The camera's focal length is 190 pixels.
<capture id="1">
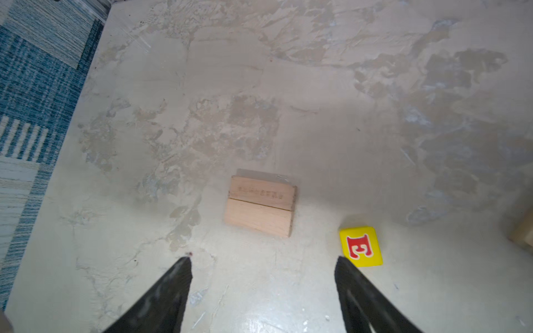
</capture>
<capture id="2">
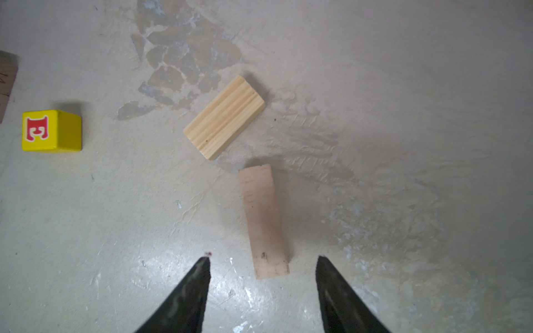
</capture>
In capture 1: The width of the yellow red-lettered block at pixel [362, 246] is three centimetres.
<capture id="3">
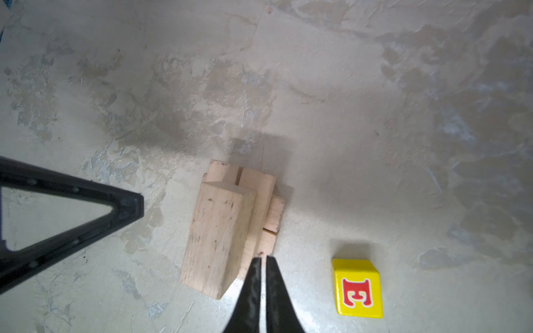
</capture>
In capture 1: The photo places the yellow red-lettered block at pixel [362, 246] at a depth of sixteen centimetres.
